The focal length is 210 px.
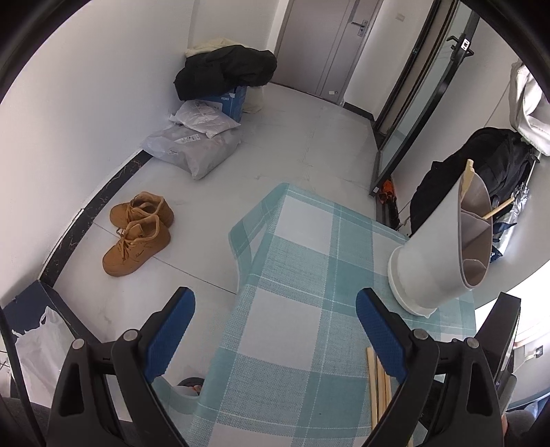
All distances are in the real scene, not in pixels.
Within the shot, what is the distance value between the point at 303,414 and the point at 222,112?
3.909 feet

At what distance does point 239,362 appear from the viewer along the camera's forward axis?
166 mm

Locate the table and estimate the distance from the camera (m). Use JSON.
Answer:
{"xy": [292, 309], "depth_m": 0.208}

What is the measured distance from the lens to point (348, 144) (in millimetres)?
1372

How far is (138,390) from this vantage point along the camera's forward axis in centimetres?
4.0

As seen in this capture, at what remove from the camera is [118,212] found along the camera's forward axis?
602 millimetres

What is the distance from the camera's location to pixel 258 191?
88.4 cm

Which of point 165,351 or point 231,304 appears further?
point 231,304

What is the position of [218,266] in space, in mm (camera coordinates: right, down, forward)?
(-180, 102, 659)

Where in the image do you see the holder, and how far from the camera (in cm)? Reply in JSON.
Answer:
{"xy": [433, 261], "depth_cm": 18.2}

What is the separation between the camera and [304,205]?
297mm

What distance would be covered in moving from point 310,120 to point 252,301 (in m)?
1.61

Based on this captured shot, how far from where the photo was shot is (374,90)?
165.5cm

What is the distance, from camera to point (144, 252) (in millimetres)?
571

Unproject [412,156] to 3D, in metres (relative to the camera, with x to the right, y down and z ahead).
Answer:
(0.738, -0.419, 0.900)

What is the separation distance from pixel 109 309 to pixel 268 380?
0.61 m

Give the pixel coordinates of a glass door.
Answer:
(422,103)

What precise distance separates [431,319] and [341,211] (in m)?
0.23

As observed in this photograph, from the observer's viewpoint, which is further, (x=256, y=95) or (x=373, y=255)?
(x=256, y=95)

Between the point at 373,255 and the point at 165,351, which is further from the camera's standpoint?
the point at 373,255

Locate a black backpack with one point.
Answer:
(481, 172)
